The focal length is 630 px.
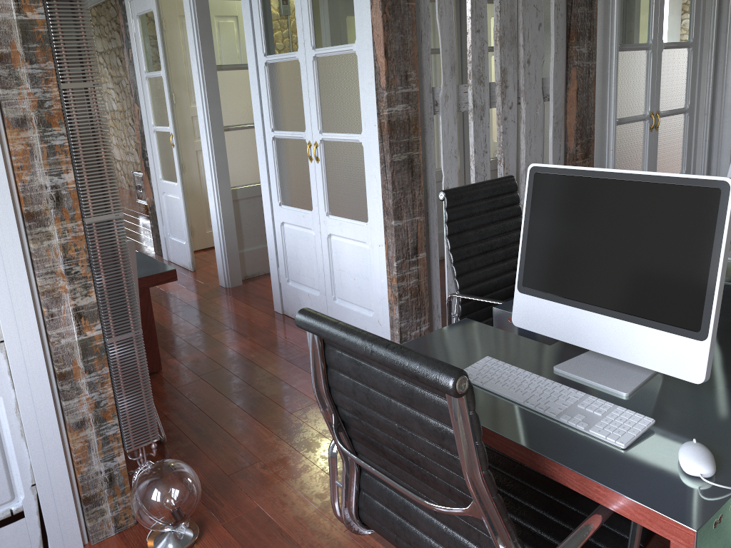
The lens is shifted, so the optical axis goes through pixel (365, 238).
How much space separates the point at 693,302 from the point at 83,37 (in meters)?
1.74

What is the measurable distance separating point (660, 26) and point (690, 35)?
1.38ft

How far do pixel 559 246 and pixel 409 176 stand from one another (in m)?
1.18

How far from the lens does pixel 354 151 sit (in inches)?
126

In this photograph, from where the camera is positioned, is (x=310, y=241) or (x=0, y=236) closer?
(x=0, y=236)

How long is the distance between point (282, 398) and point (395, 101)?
1492 mm

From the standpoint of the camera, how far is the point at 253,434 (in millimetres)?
2716

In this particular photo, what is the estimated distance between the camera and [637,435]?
1225 millimetres

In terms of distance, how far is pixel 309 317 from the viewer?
1195 mm

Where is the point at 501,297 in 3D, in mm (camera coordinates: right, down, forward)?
(538, 231, 2498)

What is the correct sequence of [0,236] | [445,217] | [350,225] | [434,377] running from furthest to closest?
[350,225] → [445,217] → [0,236] → [434,377]

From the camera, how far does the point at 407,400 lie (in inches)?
42.4

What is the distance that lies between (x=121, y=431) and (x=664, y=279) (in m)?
1.74

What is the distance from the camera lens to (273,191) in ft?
12.8

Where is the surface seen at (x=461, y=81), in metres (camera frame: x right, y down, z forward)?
(0.75, -1.23, 4.95)

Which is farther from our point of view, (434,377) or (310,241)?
(310,241)

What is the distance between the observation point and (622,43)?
357cm

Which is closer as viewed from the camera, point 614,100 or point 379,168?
point 379,168

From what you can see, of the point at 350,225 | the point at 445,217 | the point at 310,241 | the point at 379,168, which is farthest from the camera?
the point at 310,241

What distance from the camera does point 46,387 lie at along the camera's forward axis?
1.95 meters

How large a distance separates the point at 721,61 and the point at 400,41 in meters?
2.79

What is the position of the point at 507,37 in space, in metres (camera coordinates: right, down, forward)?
(0.66, -0.93, 2.93)

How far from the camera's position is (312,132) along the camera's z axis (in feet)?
11.3
